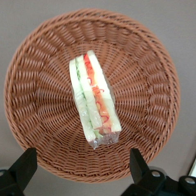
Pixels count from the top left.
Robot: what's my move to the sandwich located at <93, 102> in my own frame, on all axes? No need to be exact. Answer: right 1 centimeter, up 4 centimeters and forward 5 centimeters
